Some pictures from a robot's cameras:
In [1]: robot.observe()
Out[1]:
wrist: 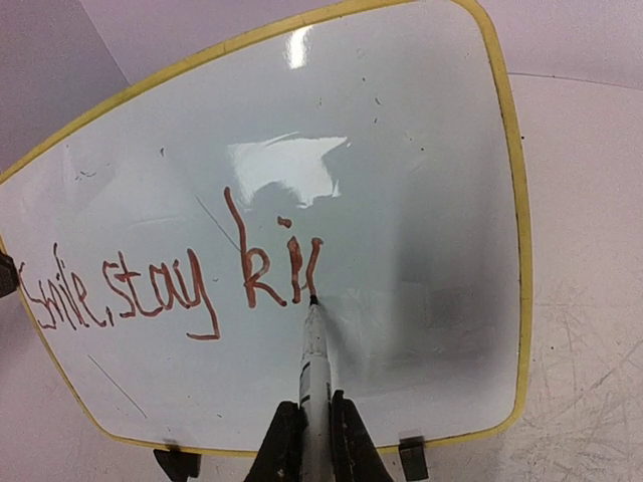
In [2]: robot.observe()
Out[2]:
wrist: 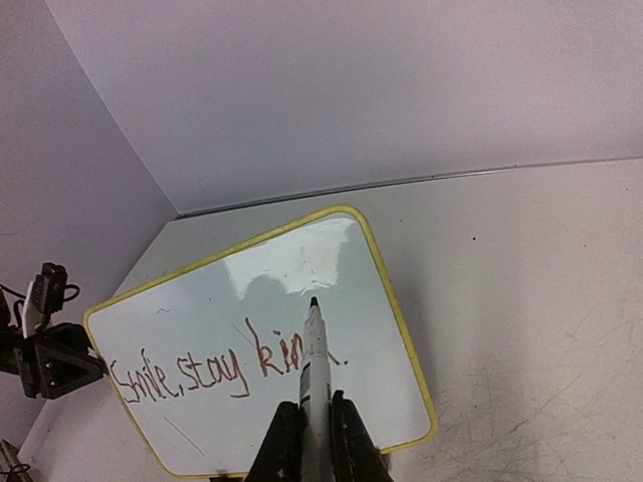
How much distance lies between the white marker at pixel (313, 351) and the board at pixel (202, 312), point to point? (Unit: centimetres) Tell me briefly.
About 18.1 cm apart.
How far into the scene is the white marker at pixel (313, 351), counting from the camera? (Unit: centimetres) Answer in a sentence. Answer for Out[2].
I'd estimate 11.1 cm.
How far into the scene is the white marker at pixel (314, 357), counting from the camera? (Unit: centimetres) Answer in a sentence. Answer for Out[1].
It's 11.0 cm away.
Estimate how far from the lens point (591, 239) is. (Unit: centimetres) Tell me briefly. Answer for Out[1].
22.5 cm or so.
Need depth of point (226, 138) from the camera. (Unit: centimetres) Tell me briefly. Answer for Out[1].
12.5 cm.
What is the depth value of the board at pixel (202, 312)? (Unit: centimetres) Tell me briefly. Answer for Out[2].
Maybe 26.6 cm.
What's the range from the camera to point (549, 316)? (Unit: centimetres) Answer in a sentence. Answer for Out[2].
The camera is 30.5 cm from point (549, 316).
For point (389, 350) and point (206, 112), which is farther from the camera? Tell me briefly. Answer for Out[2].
Point (206, 112), by depth.
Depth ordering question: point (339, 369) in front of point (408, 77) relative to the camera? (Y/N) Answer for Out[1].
N
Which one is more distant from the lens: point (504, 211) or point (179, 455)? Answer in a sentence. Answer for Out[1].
It's point (179, 455).
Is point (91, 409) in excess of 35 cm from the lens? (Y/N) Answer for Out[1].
N
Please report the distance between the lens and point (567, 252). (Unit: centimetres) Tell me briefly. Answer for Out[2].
Approximately 34.7 cm.
